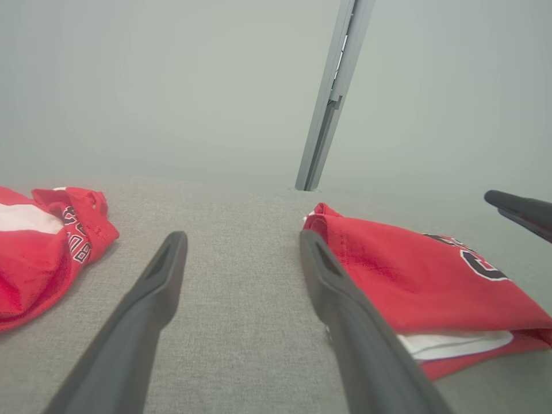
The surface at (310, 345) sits 0.21 m from the camera.
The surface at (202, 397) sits 0.17 m from the camera.
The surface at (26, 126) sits 0.64 m from the camera.
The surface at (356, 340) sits 0.06 m from the camera.
